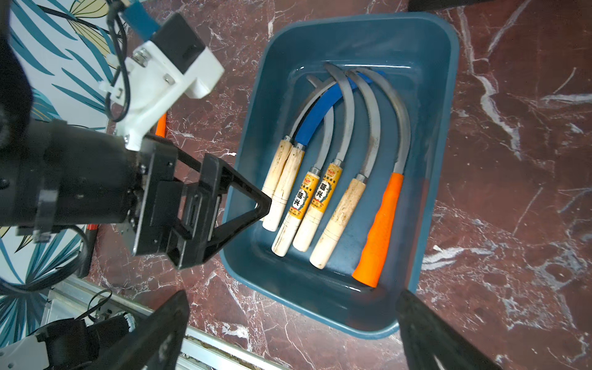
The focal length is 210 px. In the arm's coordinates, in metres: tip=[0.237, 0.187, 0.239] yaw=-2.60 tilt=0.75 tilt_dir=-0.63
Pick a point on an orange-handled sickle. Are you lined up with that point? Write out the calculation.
Orange-handled sickle: at (368, 270)
Spot straight below the gripper: (345, 252)
Offset right in the image ≈ 0.031 m
Offset up in the image ≈ -0.019 m
Image right, in the arm's axes = (cos(yaw), sin(yaw)) = (cos(-2.60), sin(-2.60)) = (-0.857, -0.516)
Image up, in the arm's axes = (-sin(yaw), cos(yaw)) = (0.516, -0.857)
Move = offset right × image right + offset up × image up = 0.031 × (-0.857, -0.516) + (-0.019) × (0.516, -0.857) = (-0.036, 0.000) m
Goal = tip + move = (0.237, 0.187) + (-0.036, 0.000) = (0.201, 0.187) m
Distance to move = √((-0.036)² + 0.000²) = 0.036 m
Lined up (within 0.02 m)? 0.036 ≥ 0.02, so no
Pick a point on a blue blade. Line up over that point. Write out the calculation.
Blue blade: at (331, 96)
Spot straight below the gripper: (345, 252)
Offset right in the image ≈ -0.007 m
Offset up in the image ≈ 0.223 m
Image right, in the arm's axes = (cos(yaw), sin(yaw)) = (cos(-2.60), sin(-2.60)) = (-0.857, -0.516)
Image up, in the arm's axes = (-sin(yaw), cos(yaw)) = (0.516, -0.857)
Move = offset right × image right + offset up × image up = -0.007 × (-0.857, -0.516) + 0.223 × (0.516, -0.857) = (0.121, -0.187) m
Goal = tip + move = (0.237, 0.187) + (0.121, -0.187) = (0.358, 0.000) m
Distance to move = √(0.121² + (-0.187)²) = 0.223 m
Lined up before the move (within 0.02 m)? 0.223 ≥ 0.02, so no
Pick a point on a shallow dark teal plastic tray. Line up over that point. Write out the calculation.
Shallow dark teal plastic tray: at (405, 45)
Spot straight below the gripper: (345, 252)
Offset right in the image ≈ 0.098 m
Offset up in the image ≈ 0.261 m
Image right, in the arm's axes = (cos(yaw), sin(yaw)) = (cos(-2.60), sin(-2.60)) = (-0.857, -0.516)
Image up, in the arm's axes = (-sin(yaw), cos(yaw)) = (0.516, -0.857)
Move = offset right × image right + offset up × image up = 0.098 × (-0.857, -0.516) + 0.261 × (0.516, -0.857) = (0.051, -0.274) m
Goal = tip + move = (0.237, 0.187) + (0.051, -0.274) = (0.288, -0.087) m
Distance to move = √(0.051² + (-0.274)²) = 0.279 m
Lined up before the move (within 0.02 m)? 0.279 ≥ 0.02, so no
